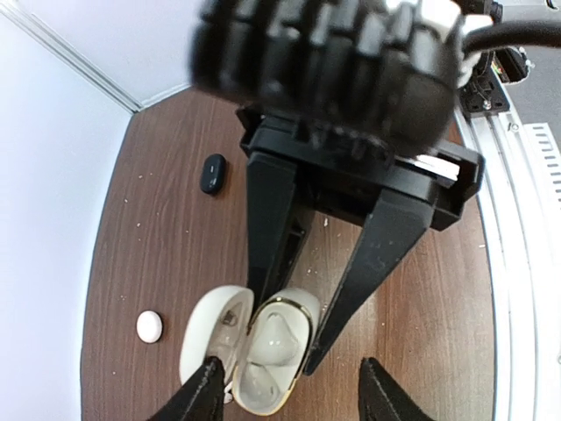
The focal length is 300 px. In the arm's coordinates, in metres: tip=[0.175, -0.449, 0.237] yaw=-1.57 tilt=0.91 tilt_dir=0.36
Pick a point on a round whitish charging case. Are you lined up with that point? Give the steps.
Round whitish charging case: pixel (261, 350)
Where the gripper would land if it went straight down: (294, 371)
Error right in the image ~ -0.009 m
Error up in the image ~ 0.007 m
Image right, in the arm's axes = (cos(yaw), sin(yaw)) = (cos(-1.57), sin(-1.57)) = (0.001, -1.000)
Image up, in the arm's axes = (-sin(yaw), cos(yaw)) = (1.000, 0.001)
Move = error right * image right + error up * image up = -0.009 * (0.001, -1.000) + 0.007 * (1.000, 0.001) = (0.007, 0.009) m
Target = tip + move = (0.175, -0.449) + (0.007, 0.009) = (0.182, -0.440) m
Length of the move = sqrt(0.007**2 + 0.009**2) = 0.011 m
Lined up (within 0.02 m)? 0.011 < 0.02, so yes
